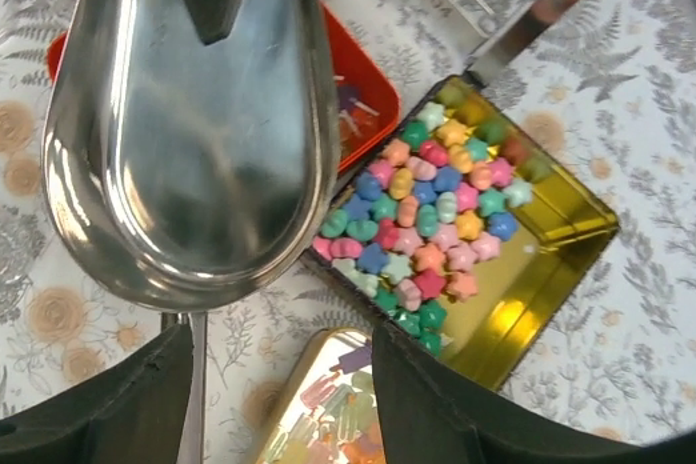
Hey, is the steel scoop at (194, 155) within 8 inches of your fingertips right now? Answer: Yes.
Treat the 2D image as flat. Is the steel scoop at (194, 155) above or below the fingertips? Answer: Above.
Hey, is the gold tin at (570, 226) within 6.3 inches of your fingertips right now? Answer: No.
